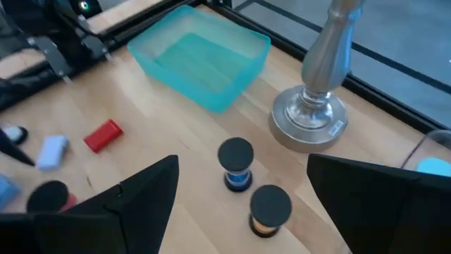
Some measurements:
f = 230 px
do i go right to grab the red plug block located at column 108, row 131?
No.
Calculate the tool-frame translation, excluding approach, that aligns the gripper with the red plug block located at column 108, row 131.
22.9 cm left and 10.4 cm down.
